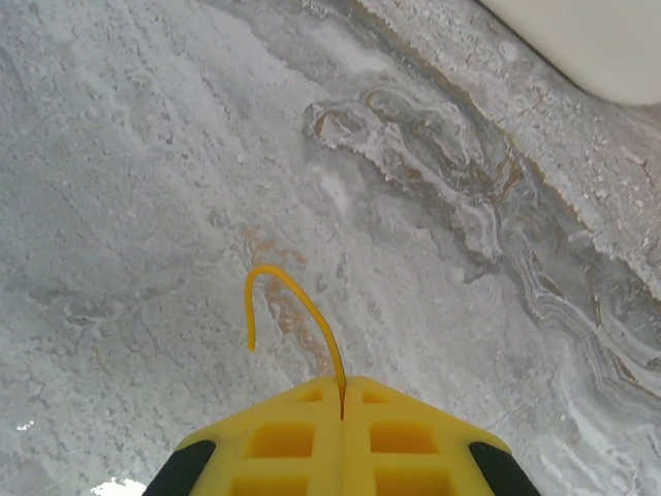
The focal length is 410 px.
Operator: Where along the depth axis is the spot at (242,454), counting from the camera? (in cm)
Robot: About 6 centimeters
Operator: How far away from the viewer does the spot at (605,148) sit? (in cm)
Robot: About 20 centimeters
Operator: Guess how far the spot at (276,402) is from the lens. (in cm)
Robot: About 8 centimeters
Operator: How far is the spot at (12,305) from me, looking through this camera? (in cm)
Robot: About 14 centimeters
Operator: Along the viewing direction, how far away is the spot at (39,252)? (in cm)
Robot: About 14 centimeters
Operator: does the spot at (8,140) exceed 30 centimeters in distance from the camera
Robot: No
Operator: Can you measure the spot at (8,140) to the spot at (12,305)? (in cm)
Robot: About 6 centimeters
